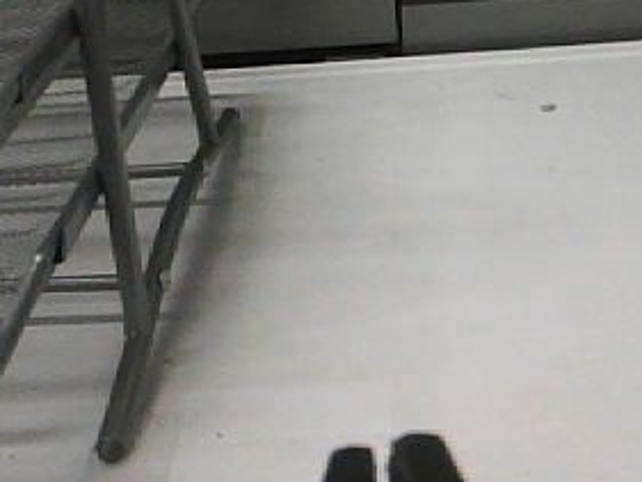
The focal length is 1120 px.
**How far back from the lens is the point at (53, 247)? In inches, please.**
about 15.0 in

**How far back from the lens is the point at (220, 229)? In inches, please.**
about 20.9 in

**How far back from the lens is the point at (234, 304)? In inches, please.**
about 18.6 in

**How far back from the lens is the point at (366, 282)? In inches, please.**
about 18.8 in

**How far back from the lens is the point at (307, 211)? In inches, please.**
about 21.1 in

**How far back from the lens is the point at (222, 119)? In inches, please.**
about 24.3 in

